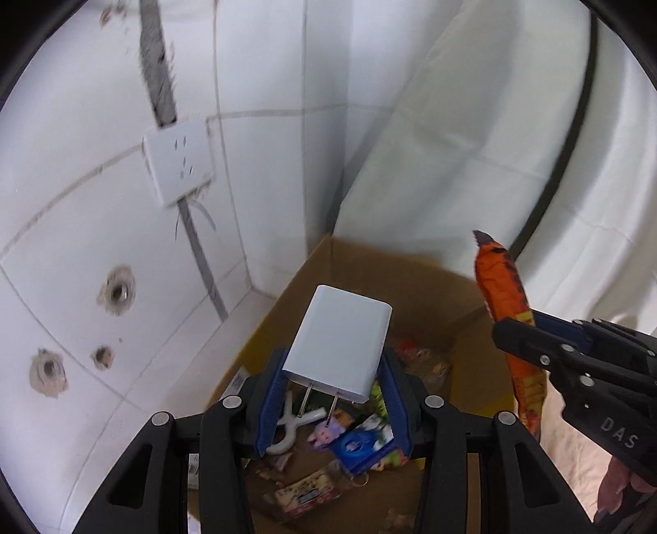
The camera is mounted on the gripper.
How far away does the spot at pixel (139, 263) sit from the point where this was shot? I need it in mm. No need to be exact.
Answer: 211 mm
In three-dimensional space, how far apart are the spot at pixel (443, 300) and the spot at pixel (398, 355)? I need it in mm. No need to be exact.
Answer: 106 mm
How far is it from the spot at pixel (254, 166) over to the spot at pixel (412, 111)? I need it in mm. No need to be exact.
Answer: 186 mm
